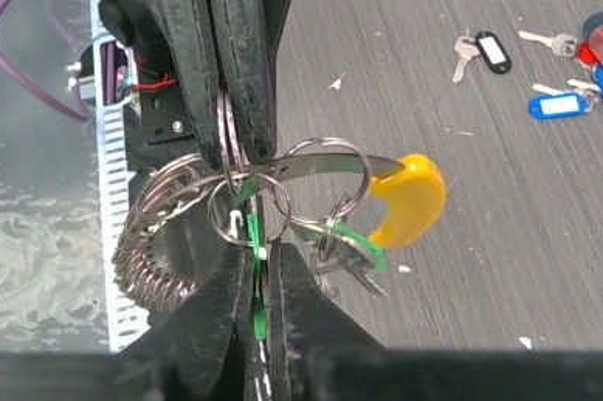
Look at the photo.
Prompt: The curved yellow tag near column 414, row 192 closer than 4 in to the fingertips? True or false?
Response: True.

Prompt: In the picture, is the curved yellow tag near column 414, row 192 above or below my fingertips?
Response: Above.

